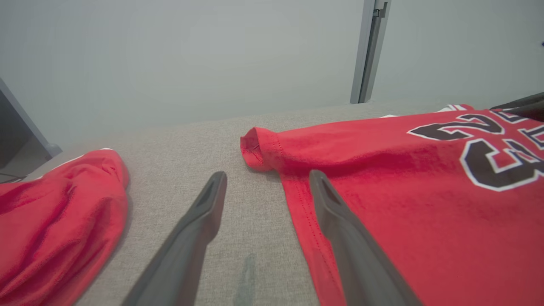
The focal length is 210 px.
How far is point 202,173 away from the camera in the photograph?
0.220 metres

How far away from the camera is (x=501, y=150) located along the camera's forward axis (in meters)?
0.144

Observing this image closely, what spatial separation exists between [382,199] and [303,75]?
0.497 metres

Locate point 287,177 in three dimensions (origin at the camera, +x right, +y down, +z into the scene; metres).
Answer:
(0.015, 0.028, 0.193)

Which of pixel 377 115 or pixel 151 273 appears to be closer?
pixel 151 273

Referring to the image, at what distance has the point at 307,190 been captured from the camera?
0.587 feet

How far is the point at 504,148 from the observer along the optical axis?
14.5cm

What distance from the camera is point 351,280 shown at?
6.1 cm

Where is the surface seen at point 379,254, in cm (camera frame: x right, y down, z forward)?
(3.1, 3.1, 6.0)

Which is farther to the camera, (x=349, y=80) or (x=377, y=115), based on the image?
(x=349, y=80)

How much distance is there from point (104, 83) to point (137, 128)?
0.146 meters

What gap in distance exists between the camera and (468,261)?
0.385 ft

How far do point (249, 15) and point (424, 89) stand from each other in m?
0.577

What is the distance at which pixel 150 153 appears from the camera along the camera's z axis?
27.1 centimetres

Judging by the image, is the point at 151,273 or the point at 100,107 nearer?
the point at 151,273

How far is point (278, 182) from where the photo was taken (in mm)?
197

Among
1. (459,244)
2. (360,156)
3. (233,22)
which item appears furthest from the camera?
(233,22)

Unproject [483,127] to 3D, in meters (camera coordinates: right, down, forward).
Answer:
(0.176, -0.017, 0.167)

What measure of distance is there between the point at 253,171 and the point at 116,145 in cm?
23.3

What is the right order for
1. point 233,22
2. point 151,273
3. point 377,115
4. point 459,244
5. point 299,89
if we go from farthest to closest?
point 299,89 → point 233,22 → point 377,115 → point 459,244 → point 151,273

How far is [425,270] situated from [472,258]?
0.102ft

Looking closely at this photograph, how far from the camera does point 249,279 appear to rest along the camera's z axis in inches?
5.17
